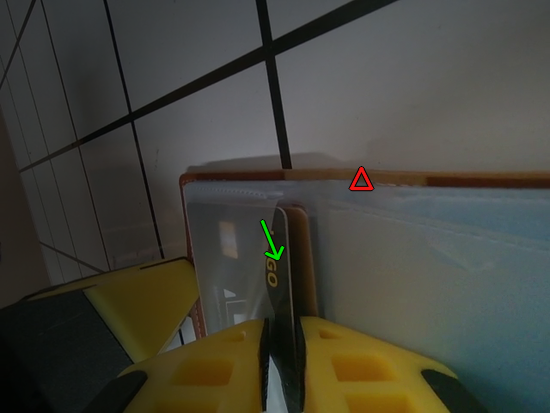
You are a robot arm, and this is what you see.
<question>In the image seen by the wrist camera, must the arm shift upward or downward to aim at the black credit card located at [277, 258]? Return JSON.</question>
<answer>{"estimate": "up"}</answer>
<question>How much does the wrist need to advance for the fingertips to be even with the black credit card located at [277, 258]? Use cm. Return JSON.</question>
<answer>{"estimate_cm": 0.8}</answer>
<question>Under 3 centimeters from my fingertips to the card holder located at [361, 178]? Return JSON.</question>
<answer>{"estimate": false}</answer>
